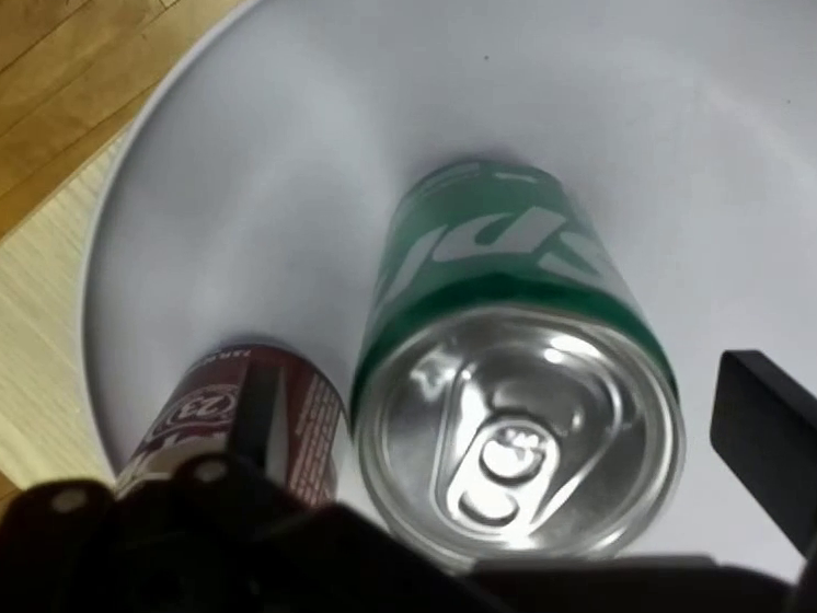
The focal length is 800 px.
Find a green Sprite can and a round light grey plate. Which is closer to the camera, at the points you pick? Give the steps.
Green Sprite can: at (515, 402), depth: about 13.0 cm
Round light grey plate: at (646, 51), depth: about 20.5 cm
Comparison: 13.0 < 20.5
Closer: green Sprite can
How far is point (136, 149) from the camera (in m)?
0.22
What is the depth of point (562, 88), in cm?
21.1
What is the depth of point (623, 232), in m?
0.22
